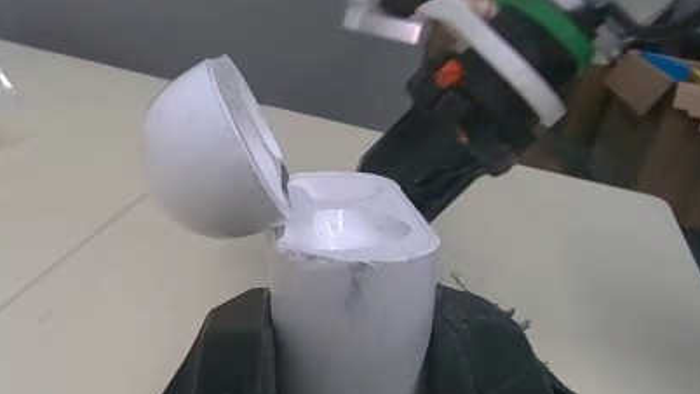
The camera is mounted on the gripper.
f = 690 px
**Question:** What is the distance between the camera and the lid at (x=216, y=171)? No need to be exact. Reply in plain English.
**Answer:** Depth: 3 in.

